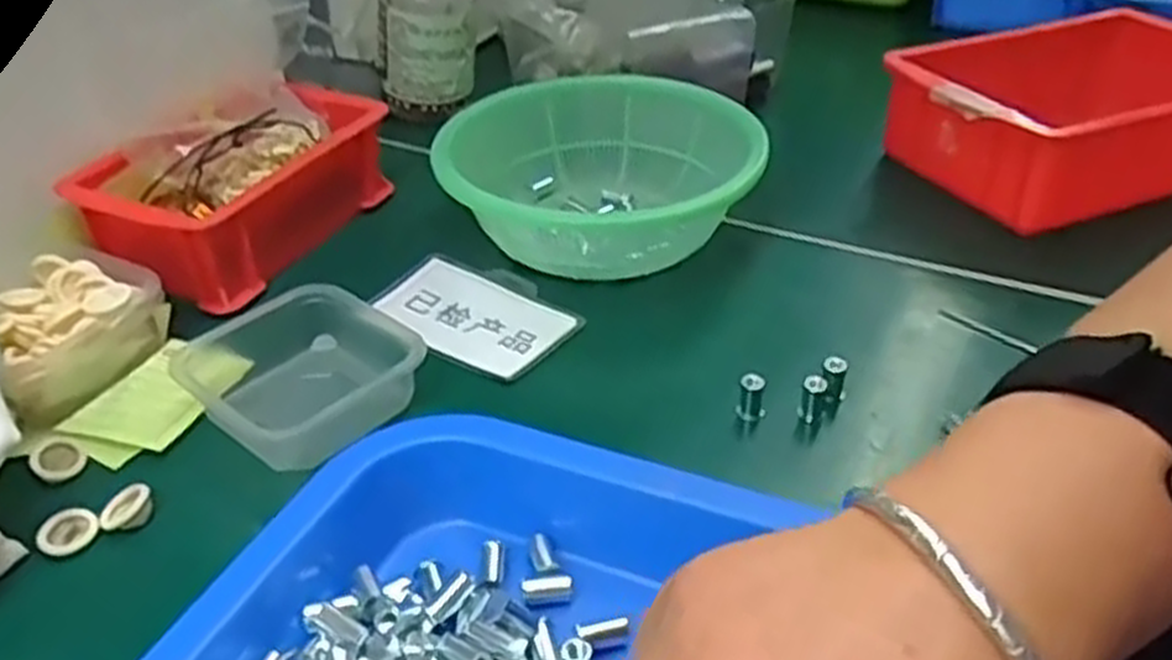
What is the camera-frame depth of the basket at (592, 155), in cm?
51.5
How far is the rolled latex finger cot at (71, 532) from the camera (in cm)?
35.4
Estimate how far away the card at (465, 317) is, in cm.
46.1
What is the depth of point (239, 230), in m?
0.475
